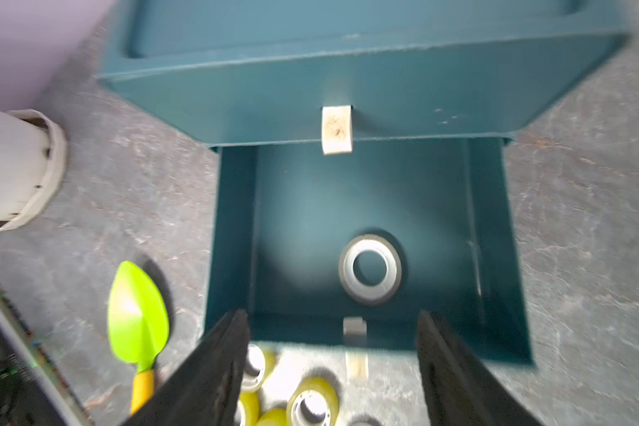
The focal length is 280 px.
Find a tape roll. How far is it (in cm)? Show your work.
Location: (312, 408)
Edge pixels: (289, 401), (338, 401)
Span in pixels = 338 - 289 = 49 px
Real span ≈ 4.6 cm
Distance from the camera = focal length × real span / span in pixels = 280 × 4.6 / 49 = 26.3 cm
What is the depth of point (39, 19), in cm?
40.8
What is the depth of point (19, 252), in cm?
36.5
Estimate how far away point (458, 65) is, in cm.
9.5
